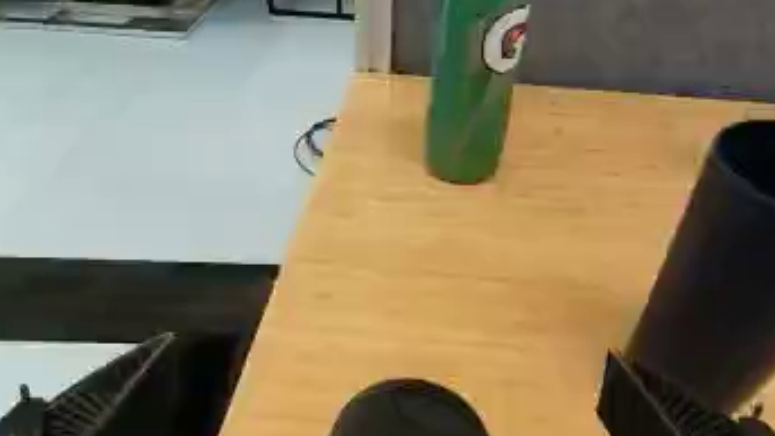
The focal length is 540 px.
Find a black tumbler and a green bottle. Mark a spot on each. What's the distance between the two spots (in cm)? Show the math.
Black tumbler: pixel (721, 292), depth ~ 26.6 cm
Green bottle: pixel (482, 30), depth ~ 41.7 cm
Difference in the image plane ~ 21.0 cm
Depth difference = 41.7 - 26.6 = 15.1 cm
Straight-line distance = sqrt(difference in the image plane**2 + depth difference**2) = sqrt(21.0**2 + 15.1**2) = 25.9 cm
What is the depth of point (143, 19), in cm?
279.5
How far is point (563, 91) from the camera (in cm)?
67.6
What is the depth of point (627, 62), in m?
0.672
